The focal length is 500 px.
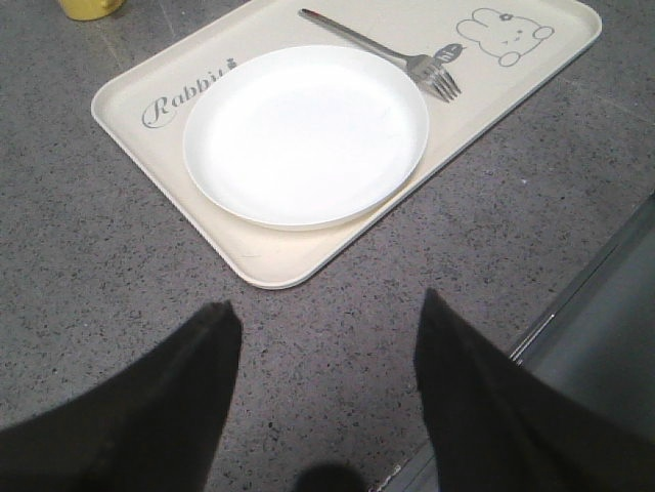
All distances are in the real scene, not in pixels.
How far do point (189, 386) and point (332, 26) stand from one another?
1.435 feet

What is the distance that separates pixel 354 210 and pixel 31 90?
0.339 m

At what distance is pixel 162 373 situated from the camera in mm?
83

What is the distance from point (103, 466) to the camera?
0.207 ft

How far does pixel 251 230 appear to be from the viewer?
351 mm

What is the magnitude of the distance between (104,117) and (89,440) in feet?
1.349

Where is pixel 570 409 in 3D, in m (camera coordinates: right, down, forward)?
(0.036, 0.028, 0.076)

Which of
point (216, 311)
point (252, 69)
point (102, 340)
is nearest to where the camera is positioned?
point (216, 311)

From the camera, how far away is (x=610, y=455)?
0.065 m

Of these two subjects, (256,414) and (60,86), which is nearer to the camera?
(256,414)

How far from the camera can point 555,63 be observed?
413 mm

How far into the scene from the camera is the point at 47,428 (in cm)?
6.8

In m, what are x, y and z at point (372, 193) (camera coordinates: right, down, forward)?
(0.031, -0.021, 0.353)

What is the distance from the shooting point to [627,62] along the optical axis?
1.332 ft

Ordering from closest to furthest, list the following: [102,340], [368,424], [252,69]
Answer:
[368,424]
[102,340]
[252,69]

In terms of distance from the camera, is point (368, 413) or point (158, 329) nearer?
point (368, 413)

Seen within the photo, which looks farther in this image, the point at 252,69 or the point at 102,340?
the point at 252,69

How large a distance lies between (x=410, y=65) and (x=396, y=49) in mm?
27

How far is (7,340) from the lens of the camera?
12.70 inches

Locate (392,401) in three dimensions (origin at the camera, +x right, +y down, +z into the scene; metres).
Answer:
(0.035, 0.098, 0.277)

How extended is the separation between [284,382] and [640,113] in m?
0.321

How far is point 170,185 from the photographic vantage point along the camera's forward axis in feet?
1.246

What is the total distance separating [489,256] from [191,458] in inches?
10.36
